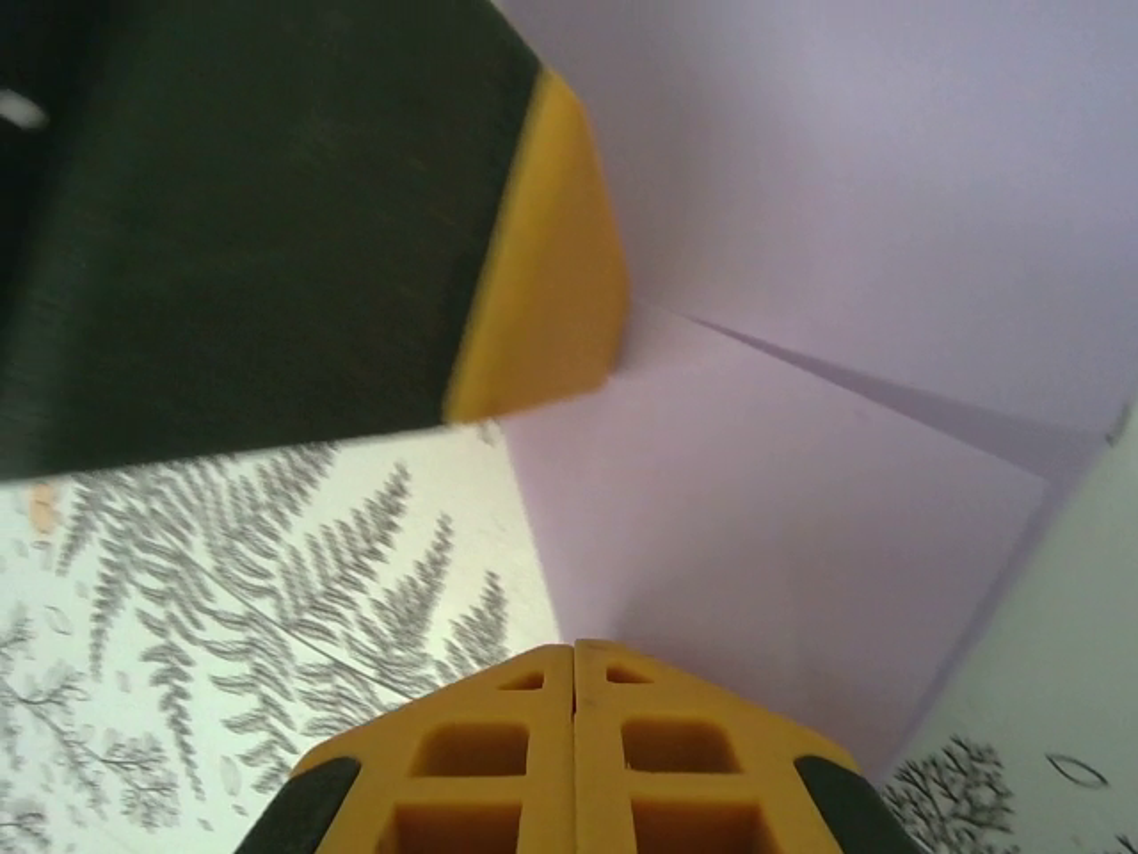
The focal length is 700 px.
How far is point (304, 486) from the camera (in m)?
0.135
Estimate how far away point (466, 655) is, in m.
0.120
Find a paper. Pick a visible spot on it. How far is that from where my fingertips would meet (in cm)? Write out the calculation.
Where the fingertips would meet: at (575, 681), depth ≈ 9.4 cm
Paper: at (740, 520), depth ≈ 9.7 cm
Forward = object depth - fingertip depth = 9.7 - 9.4 = 0.3 cm
Right of the fingertips ≈ 2.3 cm
Down from the fingertips ≈ -2.1 cm
Total distance = √(forward² + right² + down²) = √(0.3² + 2.3² + (-2.1)²) = 3.1 cm
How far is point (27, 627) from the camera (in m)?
0.186
